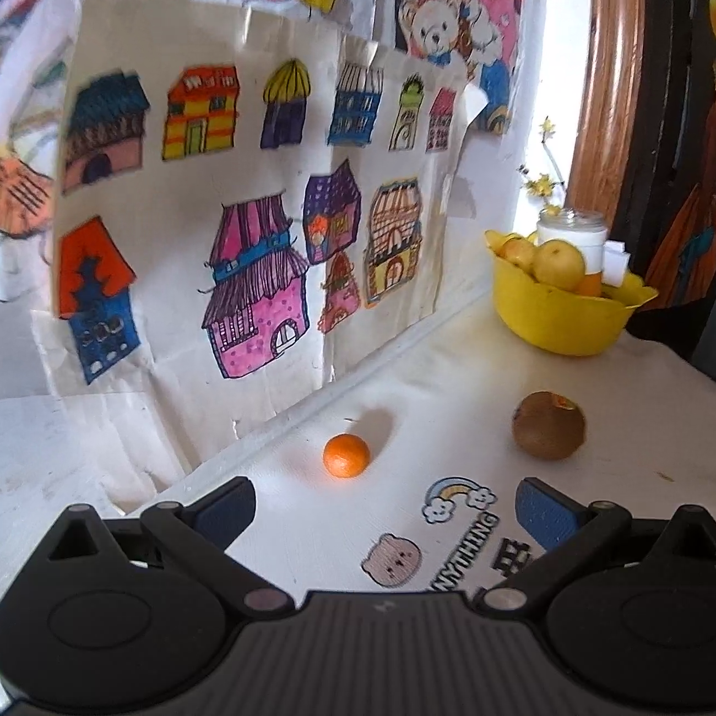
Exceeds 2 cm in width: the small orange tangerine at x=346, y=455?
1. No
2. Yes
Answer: 2
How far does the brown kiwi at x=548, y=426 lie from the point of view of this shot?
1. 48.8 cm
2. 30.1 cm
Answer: 2
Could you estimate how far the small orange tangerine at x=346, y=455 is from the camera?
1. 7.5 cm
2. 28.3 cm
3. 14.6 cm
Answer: 2
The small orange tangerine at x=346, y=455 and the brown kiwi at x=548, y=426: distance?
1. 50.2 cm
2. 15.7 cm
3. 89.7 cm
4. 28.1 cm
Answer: 2
